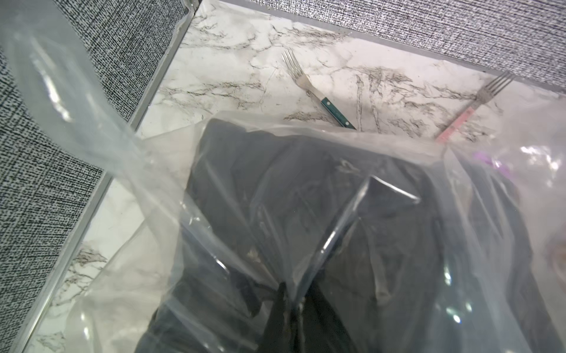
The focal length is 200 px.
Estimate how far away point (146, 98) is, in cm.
36.7
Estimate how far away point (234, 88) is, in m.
0.333
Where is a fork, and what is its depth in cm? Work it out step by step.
Position in the image: (293, 68)
Edge pixels: (283, 53), (342, 126)
Size in the image = √((342 - 283)² + (126 - 53)²) = 94 px
True size ≈ 16.8 cm
Distance = focal length · true size / size in the image = 200 · 16.8 / 94 = 35.7 cm
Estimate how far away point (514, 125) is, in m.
0.358
